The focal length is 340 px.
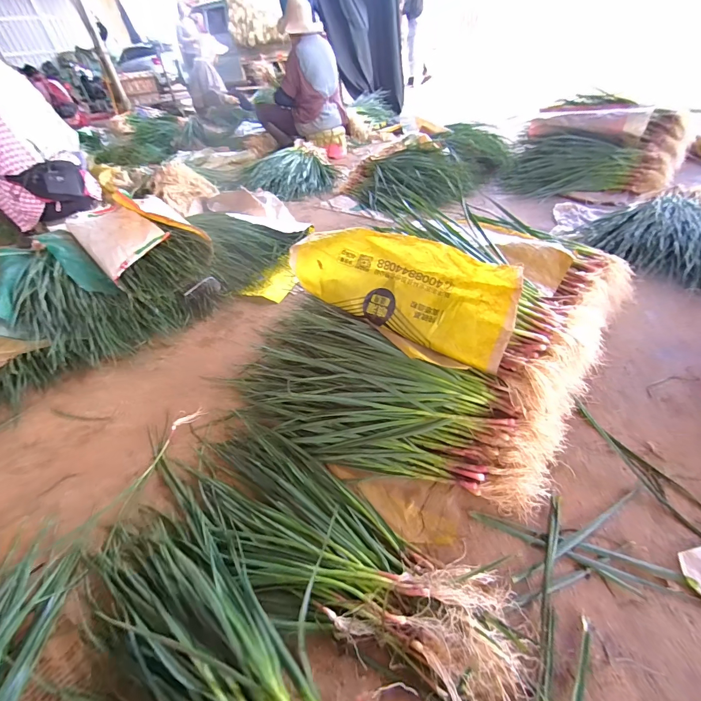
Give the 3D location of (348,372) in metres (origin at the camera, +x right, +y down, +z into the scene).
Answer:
(-0.004, 0.051, 0.779)

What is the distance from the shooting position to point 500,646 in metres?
0.498

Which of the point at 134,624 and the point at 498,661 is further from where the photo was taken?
the point at 134,624

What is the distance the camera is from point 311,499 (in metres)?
0.675

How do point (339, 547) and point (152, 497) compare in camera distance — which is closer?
point (339, 547)

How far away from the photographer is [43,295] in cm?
105.5

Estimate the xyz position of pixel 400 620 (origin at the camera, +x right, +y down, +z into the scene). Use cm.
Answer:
(7.5, 41.0, 52.1)

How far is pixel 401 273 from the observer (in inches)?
31.12

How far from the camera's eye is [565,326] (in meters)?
0.705

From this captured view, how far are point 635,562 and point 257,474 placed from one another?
2.316 ft

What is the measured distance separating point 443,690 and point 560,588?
0.804 ft

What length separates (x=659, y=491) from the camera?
653mm

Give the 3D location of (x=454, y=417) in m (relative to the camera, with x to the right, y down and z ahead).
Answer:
(0.208, 0.135, 0.687)

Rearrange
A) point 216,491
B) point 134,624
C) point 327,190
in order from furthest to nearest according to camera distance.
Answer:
point 327,190
point 216,491
point 134,624

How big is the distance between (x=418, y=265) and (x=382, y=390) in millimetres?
302

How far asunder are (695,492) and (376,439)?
60.4cm

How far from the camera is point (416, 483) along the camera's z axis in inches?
28.49

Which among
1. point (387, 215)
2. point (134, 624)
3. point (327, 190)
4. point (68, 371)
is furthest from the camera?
point (327, 190)

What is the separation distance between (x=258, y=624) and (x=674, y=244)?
64.07 inches

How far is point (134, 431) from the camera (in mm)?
904

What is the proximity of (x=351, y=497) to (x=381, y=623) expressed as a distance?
208 millimetres

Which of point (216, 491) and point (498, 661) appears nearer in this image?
point (498, 661)

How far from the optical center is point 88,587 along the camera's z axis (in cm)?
63.2
